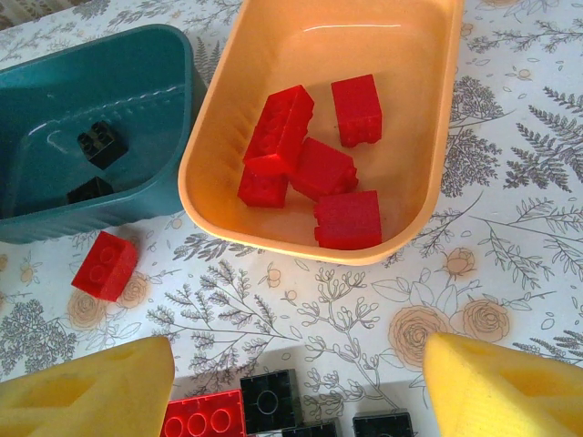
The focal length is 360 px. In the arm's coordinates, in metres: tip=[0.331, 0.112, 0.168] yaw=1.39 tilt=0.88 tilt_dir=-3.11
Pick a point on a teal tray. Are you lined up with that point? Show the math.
Teal tray: at (147, 82)
Spot straight below the gripper: (357, 365)
Gap right in the picture ~ -0.176 m
Gap up in the picture ~ 0.257 m
Picture right, in the arm's axes = (cos(yaw), sin(yaw)) = (cos(1.39), sin(1.39)) = (0.180, 0.984)
Picture up, in the arm's axes = (-sin(yaw), cos(yaw)) = (-0.984, 0.180)
Move = gap right * picture right + gap up * picture up = -0.176 * (0.180, 0.984) + 0.257 * (-0.984, 0.180) = (-0.285, -0.127) m
Goal = tip + move = (0.331, 0.112) + (-0.285, -0.127) = (0.046, -0.015) m
Distance to move = sqrt((-0.285)**2 + (-0.127)**2) = 0.312 m
Lined up (within 0.02 m)? 0.312 >= 0.02, so no
